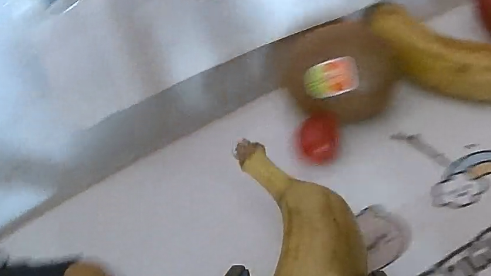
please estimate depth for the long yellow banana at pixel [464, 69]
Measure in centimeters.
23.5 centimeters
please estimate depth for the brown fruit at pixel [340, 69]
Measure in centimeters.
22.7 centimeters
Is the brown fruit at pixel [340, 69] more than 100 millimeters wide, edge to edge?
no
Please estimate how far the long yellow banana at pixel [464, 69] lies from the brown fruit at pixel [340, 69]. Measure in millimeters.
73 millimeters
